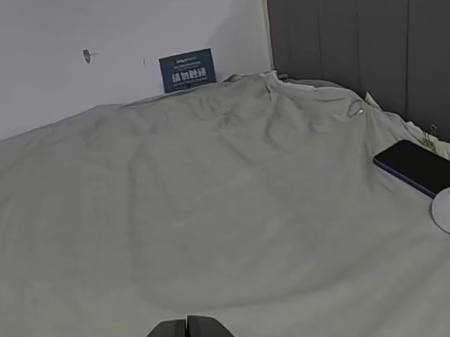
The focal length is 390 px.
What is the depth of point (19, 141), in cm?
106.2
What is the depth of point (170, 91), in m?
1.289
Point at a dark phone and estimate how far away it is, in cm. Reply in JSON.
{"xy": [403, 159], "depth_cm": 56.6}
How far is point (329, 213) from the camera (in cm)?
50.3
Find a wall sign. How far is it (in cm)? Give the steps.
Location: (182, 71)
Edges: (162, 75), (213, 65)
Apparent span = sqrt((213 - 162)^2 + (75 - 65)^2) = 52 px
True span: about 17.1 cm
Distance from the camera = focal length * true span / apparent span = 390 * 17.1 / 52 = 128.3 cm
